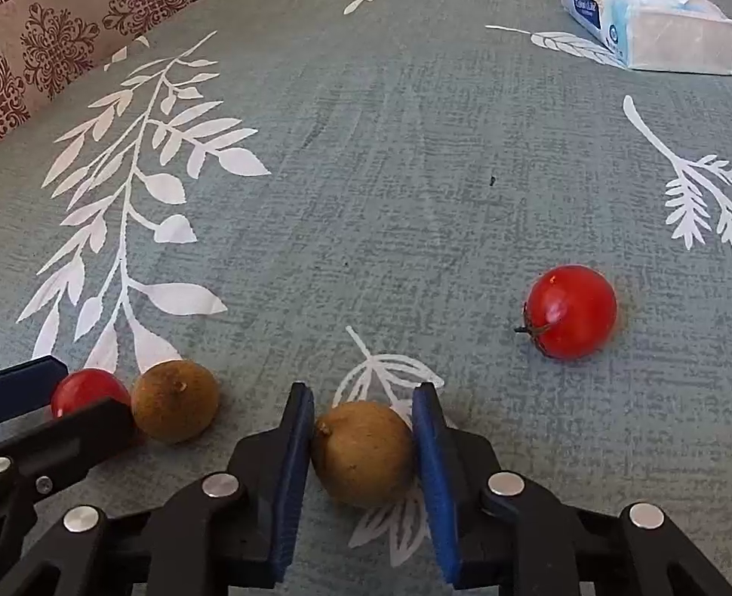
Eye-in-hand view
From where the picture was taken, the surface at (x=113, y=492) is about 4.9 inches away.
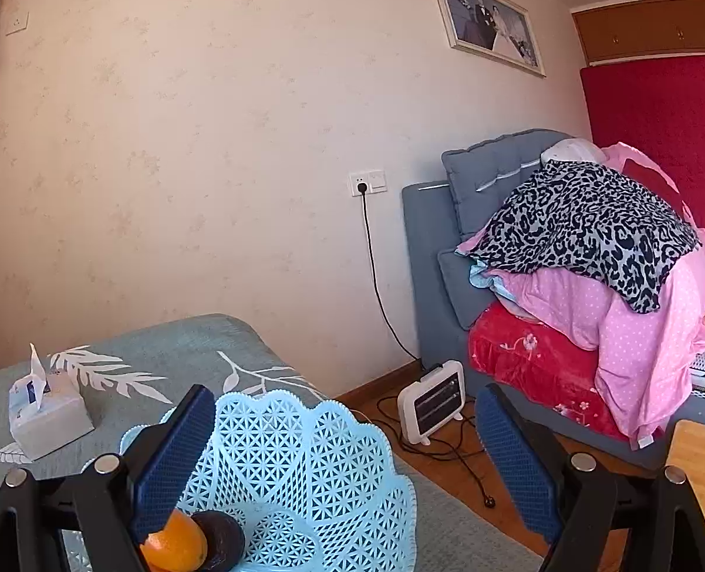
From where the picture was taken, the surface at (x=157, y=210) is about 40.1 inches away.
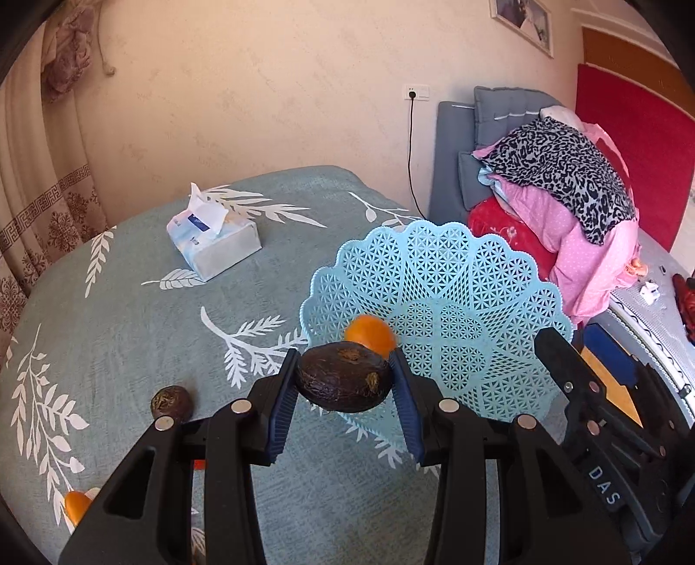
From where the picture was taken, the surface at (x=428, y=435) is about 2.7 inches away.
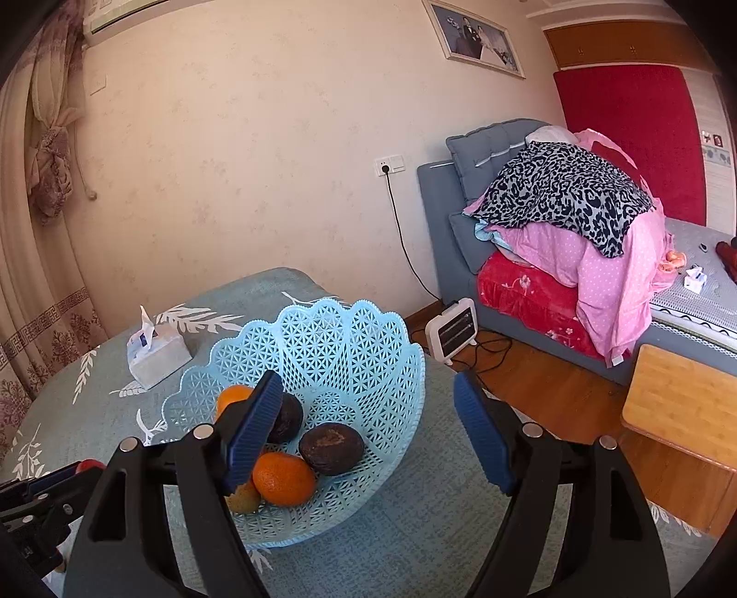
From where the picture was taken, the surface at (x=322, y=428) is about 6.8 inches away.
